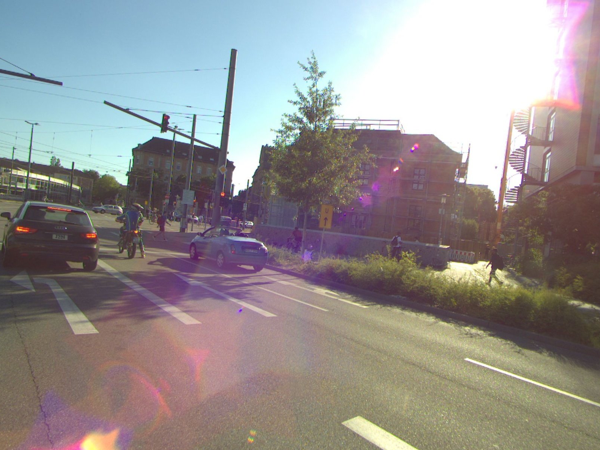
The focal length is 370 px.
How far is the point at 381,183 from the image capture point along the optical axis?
136 feet

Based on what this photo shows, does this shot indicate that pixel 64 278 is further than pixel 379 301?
No

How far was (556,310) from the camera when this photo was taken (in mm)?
7470

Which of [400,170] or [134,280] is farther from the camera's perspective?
[400,170]

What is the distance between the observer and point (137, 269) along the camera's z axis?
1037 centimetres

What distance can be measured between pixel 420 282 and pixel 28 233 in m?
9.27

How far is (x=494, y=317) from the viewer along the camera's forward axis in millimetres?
8162

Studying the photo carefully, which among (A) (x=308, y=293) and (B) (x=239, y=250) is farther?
(B) (x=239, y=250)

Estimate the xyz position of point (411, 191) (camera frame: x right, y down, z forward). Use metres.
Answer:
(12.58, -3.68, 40.82)

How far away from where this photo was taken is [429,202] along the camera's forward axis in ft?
131

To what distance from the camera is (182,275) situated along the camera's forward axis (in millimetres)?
10350

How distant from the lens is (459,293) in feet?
29.6

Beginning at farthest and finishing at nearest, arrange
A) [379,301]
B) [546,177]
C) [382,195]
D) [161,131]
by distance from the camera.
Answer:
[382,195], [546,177], [161,131], [379,301]

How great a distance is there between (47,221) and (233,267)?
21.3 ft

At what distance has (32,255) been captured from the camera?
314 inches

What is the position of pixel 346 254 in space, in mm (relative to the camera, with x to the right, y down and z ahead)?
(3164, 1891, 24933)

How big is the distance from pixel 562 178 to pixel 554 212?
722 centimetres

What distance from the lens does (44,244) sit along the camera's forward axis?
319 inches

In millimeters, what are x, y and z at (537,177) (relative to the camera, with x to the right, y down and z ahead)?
(24182, -4692, 36169)

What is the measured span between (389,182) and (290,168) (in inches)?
1141

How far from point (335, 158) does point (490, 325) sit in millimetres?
8444

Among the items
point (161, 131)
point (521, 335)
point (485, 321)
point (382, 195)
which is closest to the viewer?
point (521, 335)

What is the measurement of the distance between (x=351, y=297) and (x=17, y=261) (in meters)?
7.70
